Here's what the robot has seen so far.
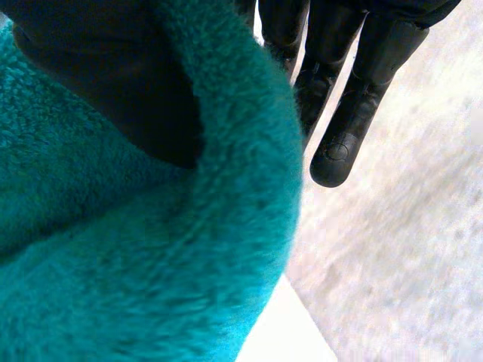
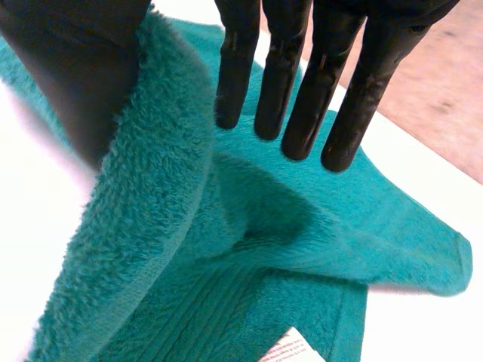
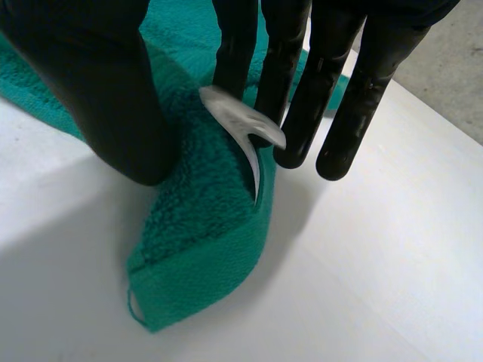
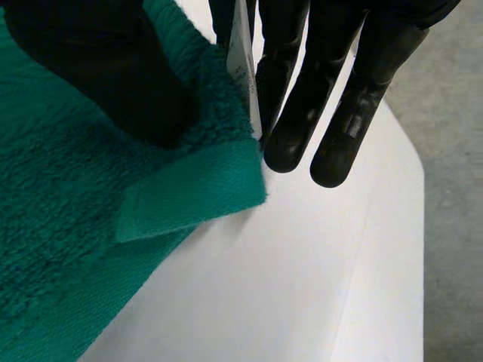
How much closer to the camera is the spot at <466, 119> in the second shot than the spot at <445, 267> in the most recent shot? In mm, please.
148 millimetres
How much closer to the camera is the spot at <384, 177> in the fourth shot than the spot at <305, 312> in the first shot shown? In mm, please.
297 millimetres
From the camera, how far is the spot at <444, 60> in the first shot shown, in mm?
636 millimetres
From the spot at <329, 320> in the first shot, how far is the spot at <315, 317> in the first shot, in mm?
31 millimetres
